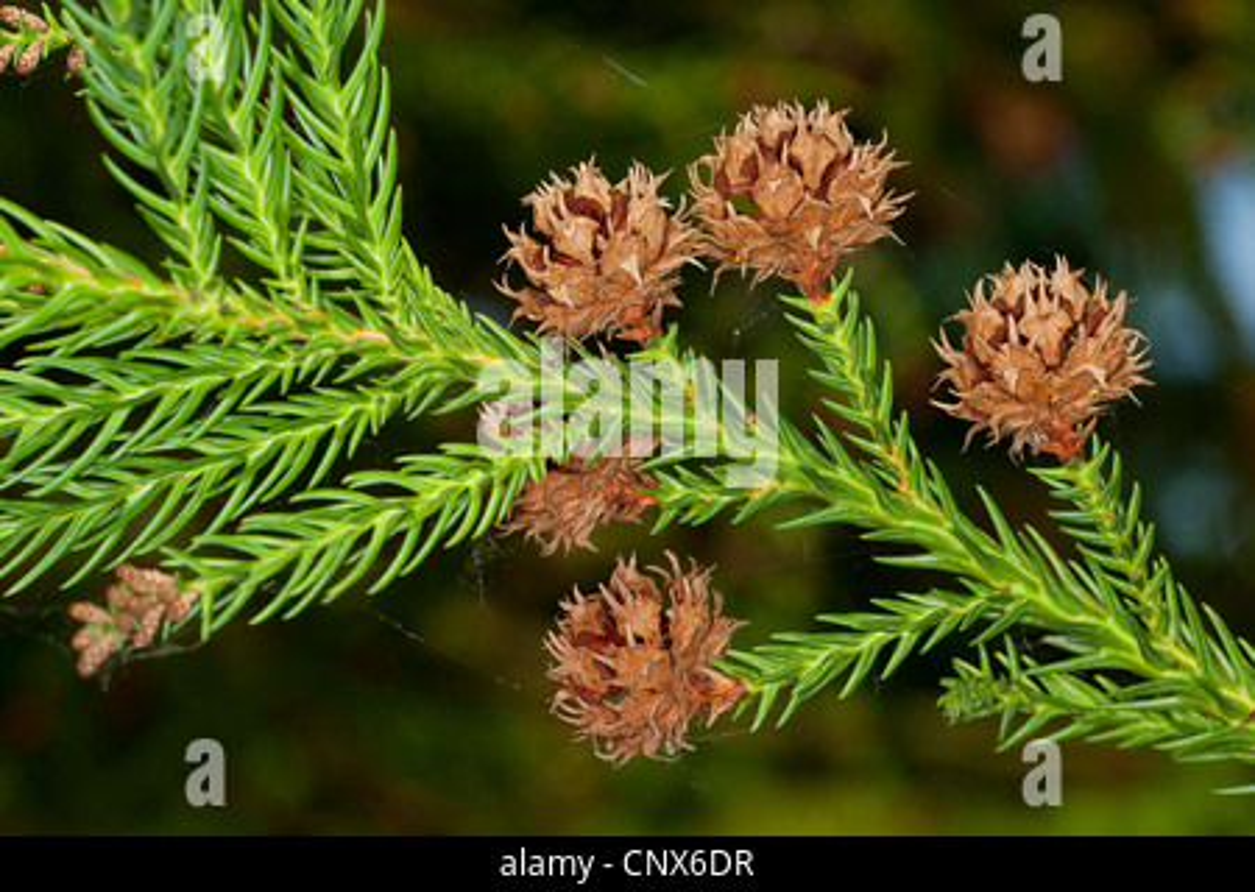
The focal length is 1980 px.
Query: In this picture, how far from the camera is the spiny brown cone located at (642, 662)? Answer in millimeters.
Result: 190 mm
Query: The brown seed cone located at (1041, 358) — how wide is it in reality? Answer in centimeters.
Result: 2.1 cm
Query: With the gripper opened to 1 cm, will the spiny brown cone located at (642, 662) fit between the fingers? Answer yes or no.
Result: no
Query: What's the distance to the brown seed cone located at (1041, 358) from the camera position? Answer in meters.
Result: 0.191 m
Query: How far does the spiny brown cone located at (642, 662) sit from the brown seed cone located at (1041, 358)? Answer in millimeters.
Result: 48 mm
